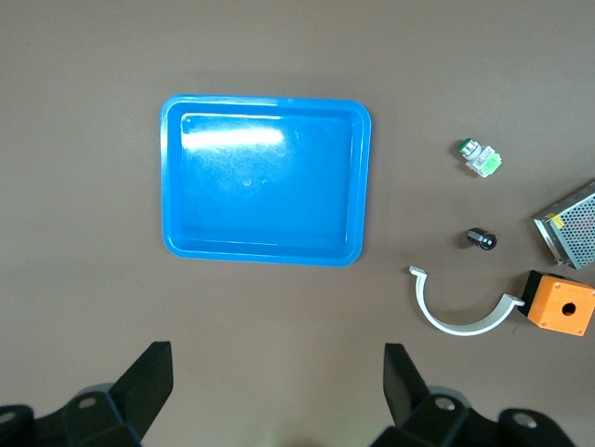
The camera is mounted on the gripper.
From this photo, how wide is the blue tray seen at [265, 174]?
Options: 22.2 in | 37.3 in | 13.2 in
13.2 in
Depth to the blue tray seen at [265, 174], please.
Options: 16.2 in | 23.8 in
23.8 in
